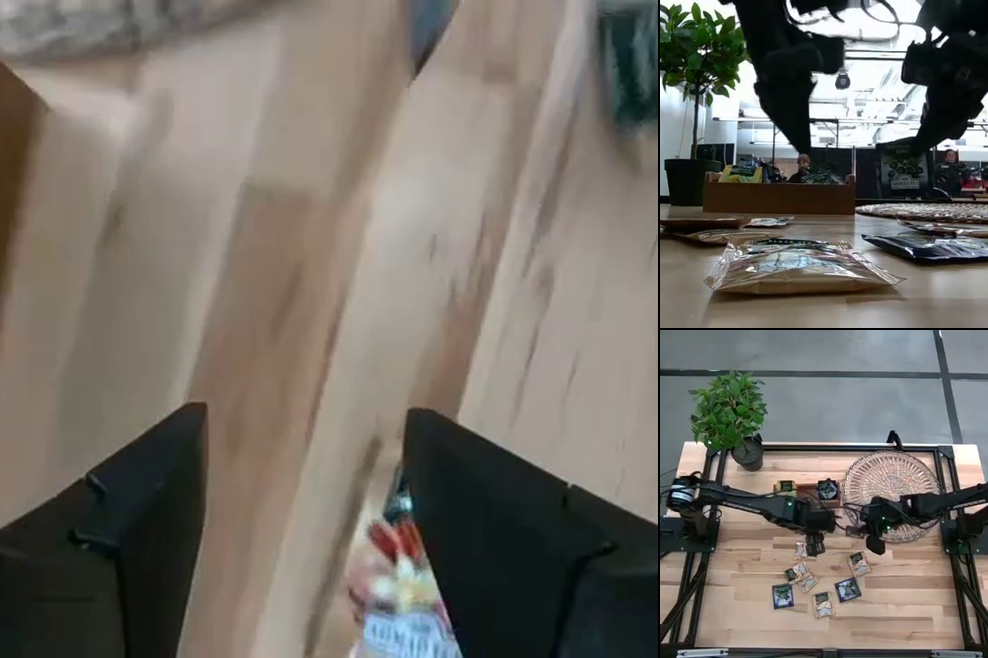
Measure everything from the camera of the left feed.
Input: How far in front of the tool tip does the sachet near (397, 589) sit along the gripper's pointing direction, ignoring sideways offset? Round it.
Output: Approximately 5 cm
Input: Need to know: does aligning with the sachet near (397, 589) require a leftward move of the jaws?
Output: No
